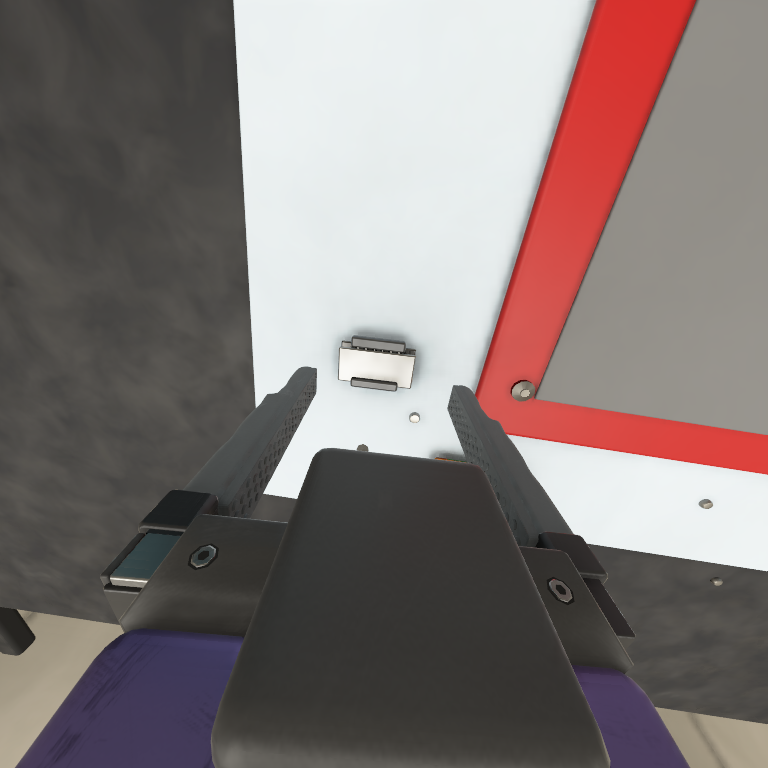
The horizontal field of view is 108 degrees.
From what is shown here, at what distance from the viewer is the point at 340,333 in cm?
19.9

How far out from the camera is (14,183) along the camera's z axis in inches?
7.06

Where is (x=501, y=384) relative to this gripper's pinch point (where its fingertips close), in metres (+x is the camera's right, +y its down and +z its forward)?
(0.084, -0.003, 0.030)

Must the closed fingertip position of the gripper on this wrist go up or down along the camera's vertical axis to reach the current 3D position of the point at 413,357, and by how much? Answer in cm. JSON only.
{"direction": "up", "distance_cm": 2.1}

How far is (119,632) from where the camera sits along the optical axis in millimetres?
1397

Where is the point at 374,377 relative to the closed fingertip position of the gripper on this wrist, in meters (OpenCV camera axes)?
(-0.007, -0.008, 0.031)

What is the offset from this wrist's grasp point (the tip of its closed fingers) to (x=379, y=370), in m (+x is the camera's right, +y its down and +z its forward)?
(-0.003, -0.012, 0.029)

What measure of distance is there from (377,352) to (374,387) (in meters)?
0.025

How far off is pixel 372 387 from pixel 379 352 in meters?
0.025

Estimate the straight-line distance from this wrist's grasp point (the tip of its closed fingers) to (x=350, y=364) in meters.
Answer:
0.040

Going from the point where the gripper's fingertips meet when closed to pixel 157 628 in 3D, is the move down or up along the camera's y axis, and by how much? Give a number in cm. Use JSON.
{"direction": "down", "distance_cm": 3.4}

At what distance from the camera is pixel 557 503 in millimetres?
250

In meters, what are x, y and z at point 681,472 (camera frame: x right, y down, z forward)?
(0.244, 0.073, 0.229)

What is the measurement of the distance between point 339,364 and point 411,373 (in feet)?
0.169

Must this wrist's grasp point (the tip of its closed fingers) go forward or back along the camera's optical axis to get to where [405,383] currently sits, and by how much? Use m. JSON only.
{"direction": "forward", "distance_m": 0.032}

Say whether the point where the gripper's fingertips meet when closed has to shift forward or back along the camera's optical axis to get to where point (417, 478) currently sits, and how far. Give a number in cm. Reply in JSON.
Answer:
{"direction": "back", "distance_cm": 12.4}

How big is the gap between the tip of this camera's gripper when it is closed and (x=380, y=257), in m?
0.084

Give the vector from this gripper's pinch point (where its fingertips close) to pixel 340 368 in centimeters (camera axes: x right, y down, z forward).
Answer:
(-3.1, -1.4, 3.0)

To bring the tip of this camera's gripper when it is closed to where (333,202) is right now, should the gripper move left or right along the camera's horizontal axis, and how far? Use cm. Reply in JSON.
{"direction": "left", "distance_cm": 3.0}

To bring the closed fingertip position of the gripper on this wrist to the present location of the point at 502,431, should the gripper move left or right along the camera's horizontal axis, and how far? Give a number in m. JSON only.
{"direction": "right", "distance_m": 0.053}
